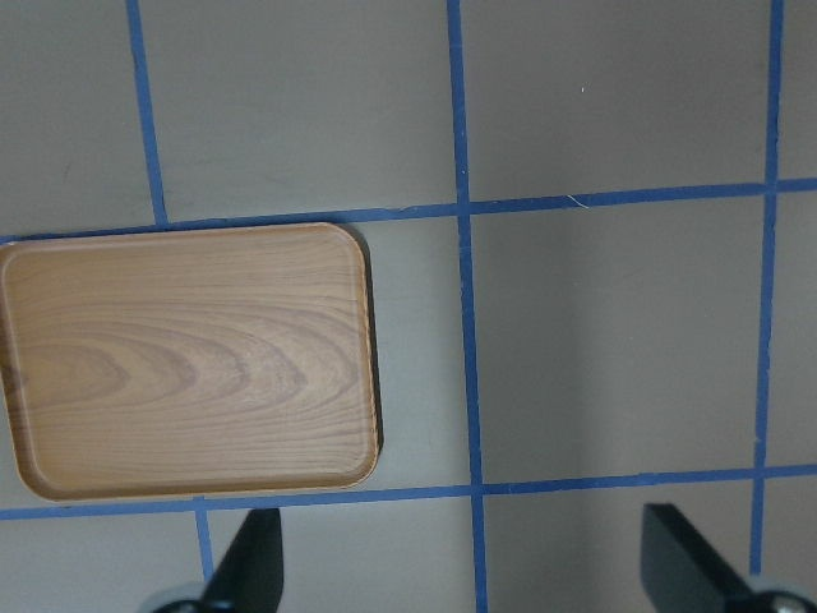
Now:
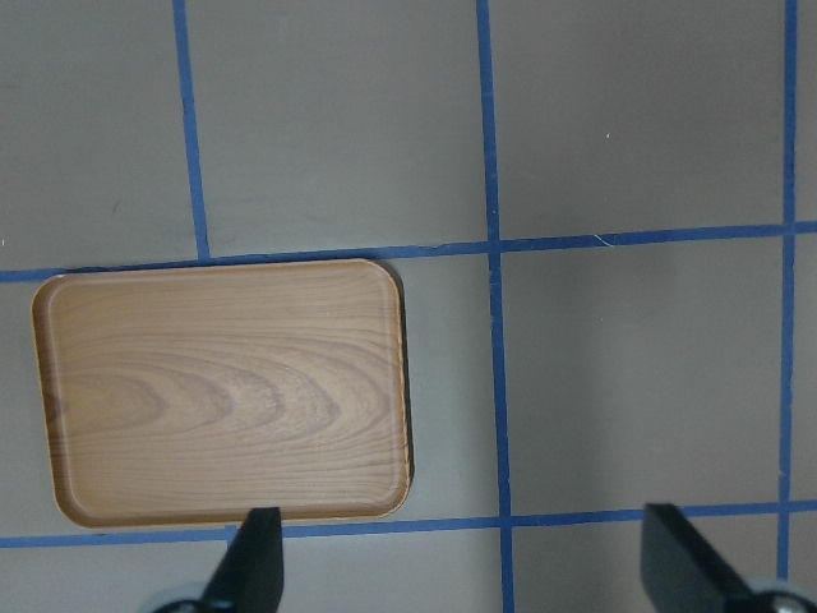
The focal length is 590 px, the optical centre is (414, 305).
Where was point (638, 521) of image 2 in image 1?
[612, 489]
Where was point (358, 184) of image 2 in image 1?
[319, 144]
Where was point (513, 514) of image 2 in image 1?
[485, 482]
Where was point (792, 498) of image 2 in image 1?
[767, 464]
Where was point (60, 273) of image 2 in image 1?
[12, 241]
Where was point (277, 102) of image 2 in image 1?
[232, 57]
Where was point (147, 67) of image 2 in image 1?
[93, 19]
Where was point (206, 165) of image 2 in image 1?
[159, 124]
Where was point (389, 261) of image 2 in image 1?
[355, 224]
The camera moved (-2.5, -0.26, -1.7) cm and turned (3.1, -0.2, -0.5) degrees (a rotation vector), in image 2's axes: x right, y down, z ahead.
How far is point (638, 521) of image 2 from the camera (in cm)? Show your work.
Match in image 1: (612, 489)
Lens distortion: small
With the camera's turn undone = (612, 489) rotated by (-3.1, 0.2, 0.5) degrees = (616, 527)
Disparity in x = 616 − 638 = -22 px
Pixels from centre = 616 − 414 = 202 px
Depth = (focal length × move right − pixels from centre × move ahead) / disparity = (590 × (-2.5) − 202 × (-1.7)) / (-22) = (-1475 − (-343.4)) / (-22) = -1131.6 / (-22) = 51.4 cm
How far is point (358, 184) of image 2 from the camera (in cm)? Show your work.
Match in image 1: (319, 144)
Lens distortion: small
With the camera's turn undone = (319, 144) rotated by (-3.1, 0.2, 0.5) degrees = (324, 177)
Disparity in x = 324 − 358 = -34 px
Pixels from centre = 324 − 414 = -90 px
Depth = (focal length × move right − pixels from centre × move ahead) / disparity = (590 × (-2.5) − (-90) × (-1.7)) / (-34) = (-1475 − 153) / (-34) = -1628 / (-34) = 47.9 cm
